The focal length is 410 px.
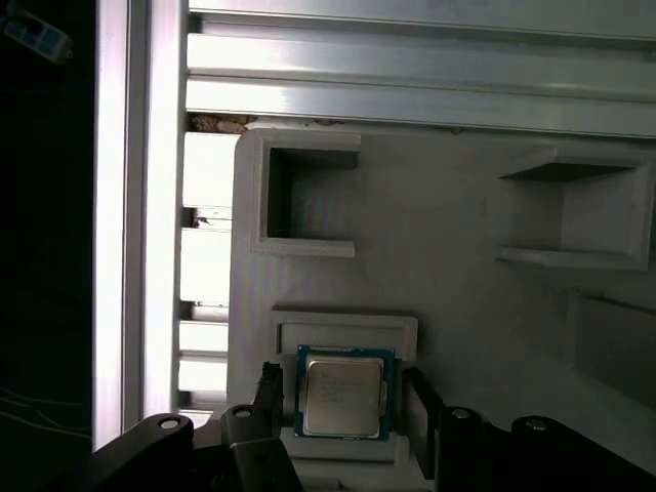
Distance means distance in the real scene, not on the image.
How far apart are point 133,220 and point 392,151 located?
0.369ft

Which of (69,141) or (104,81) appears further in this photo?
(69,141)

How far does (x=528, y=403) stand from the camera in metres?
0.172

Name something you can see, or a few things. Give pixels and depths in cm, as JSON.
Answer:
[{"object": "grey holder block", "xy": [461, 205], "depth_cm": 16.5}, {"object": "cpu", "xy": [343, 394], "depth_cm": 15.6}]

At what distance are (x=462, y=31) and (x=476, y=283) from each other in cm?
10.5

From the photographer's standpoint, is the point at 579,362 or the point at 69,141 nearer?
the point at 579,362

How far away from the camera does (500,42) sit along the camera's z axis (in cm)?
16.8

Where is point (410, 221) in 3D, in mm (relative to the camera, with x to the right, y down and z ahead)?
(34, -13, 166)

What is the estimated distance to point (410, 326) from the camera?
0.514ft

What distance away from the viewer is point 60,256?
1014 mm

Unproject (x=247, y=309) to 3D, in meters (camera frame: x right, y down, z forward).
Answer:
(-0.032, 0.023, 0.168)

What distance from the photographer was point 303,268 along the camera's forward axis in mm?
167

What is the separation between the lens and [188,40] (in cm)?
16.8

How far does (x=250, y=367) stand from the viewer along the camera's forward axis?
169 mm

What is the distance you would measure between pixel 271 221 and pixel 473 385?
0.110 meters

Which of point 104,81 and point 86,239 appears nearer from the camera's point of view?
point 104,81

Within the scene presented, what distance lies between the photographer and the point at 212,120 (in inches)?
6.75

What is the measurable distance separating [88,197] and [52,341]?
0.384 metres
